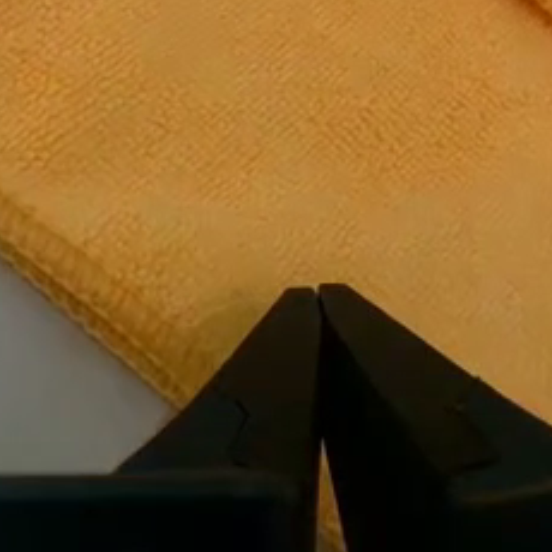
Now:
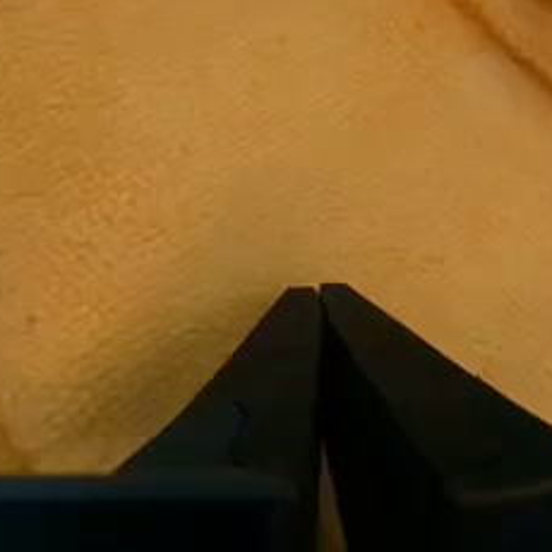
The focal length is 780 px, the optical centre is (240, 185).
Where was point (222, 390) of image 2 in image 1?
on the gripper
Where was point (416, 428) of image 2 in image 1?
on the gripper
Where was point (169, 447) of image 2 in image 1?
on the gripper
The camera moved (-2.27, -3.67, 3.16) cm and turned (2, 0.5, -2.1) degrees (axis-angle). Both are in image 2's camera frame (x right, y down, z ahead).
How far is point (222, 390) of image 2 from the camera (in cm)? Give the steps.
Match in image 1: it moves with the camera, so can't triangulate
Depth ≈ 7.3 cm
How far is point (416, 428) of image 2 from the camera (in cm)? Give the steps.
Match in image 1: it moves with the camera, so can't triangulate
Depth ≈ 6.5 cm
